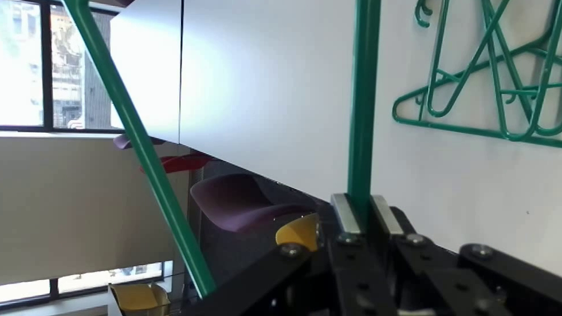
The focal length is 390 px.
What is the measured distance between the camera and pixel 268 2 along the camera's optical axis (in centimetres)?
105.2

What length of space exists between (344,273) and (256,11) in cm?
109.5

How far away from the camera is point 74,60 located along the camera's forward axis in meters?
3.147

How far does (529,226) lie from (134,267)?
3502 mm

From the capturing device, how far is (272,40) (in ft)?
3.407

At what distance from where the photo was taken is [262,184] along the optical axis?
65.62 inches

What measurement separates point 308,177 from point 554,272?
521mm

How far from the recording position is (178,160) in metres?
1.929

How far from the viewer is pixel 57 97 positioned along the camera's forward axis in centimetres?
308.7

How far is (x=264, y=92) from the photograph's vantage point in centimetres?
107.5

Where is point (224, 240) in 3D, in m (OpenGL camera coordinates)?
(-0.444, -0.658, -3.086)

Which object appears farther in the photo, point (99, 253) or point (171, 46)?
point (99, 253)

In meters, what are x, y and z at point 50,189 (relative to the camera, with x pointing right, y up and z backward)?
(-1.731, -0.241, -2.944)

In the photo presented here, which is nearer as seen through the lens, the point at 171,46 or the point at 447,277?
the point at 447,277

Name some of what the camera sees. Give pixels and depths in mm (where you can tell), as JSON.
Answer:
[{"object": "green hanger", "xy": [364, 94]}, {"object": "white table", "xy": [275, 82], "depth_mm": 1031}]

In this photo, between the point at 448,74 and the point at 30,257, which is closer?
the point at 448,74

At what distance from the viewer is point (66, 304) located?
3204 millimetres

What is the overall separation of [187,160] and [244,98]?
0.860 meters
